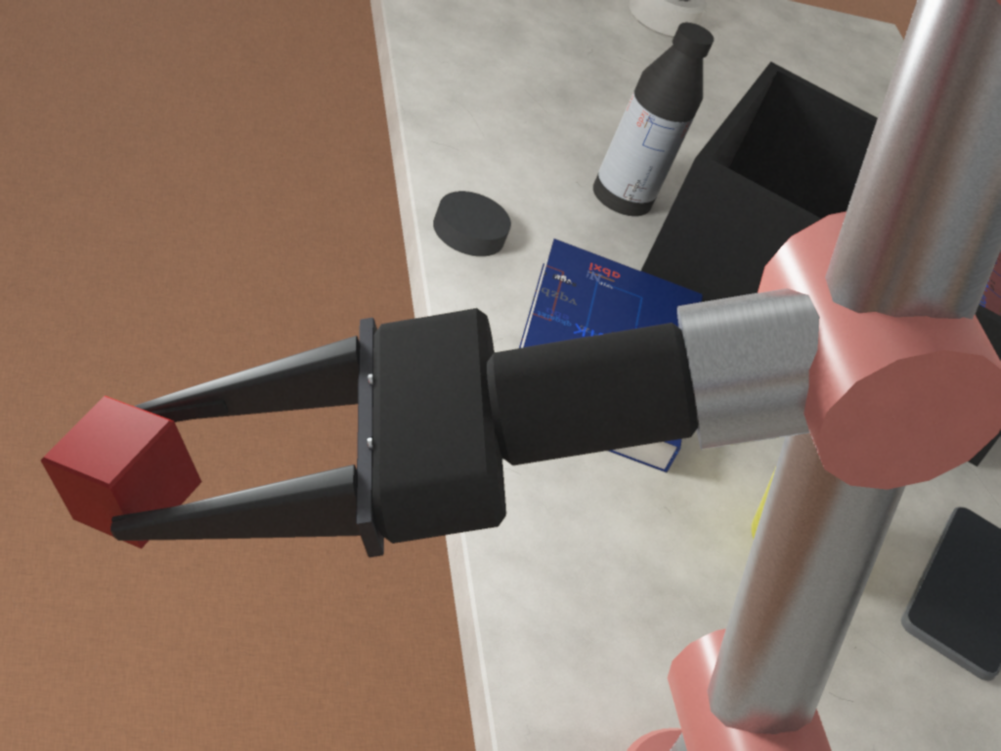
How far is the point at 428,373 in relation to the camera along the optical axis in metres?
0.586

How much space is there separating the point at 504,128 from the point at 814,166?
0.267 m

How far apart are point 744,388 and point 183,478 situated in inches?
8.51

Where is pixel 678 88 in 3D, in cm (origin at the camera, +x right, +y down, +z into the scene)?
(14.0, -22.4, 121.9)

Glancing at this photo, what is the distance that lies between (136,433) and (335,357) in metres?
0.080

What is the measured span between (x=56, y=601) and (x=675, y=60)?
0.853 metres

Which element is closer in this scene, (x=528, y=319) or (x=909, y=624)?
(x=909, y=624)

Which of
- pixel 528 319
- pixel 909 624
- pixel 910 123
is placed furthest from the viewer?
pixel 528 319

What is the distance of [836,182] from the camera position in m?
1.334

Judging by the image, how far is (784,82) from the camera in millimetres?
1306

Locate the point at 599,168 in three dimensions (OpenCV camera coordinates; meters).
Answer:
(0.085, -0.177, 1.336)

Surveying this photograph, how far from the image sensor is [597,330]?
1130mm

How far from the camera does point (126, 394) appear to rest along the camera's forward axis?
1.835 metres

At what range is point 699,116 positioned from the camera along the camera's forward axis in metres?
1.453

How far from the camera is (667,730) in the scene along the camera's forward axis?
87.4 cm

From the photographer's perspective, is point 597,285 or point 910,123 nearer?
point 910,123

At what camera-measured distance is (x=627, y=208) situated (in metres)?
1.292
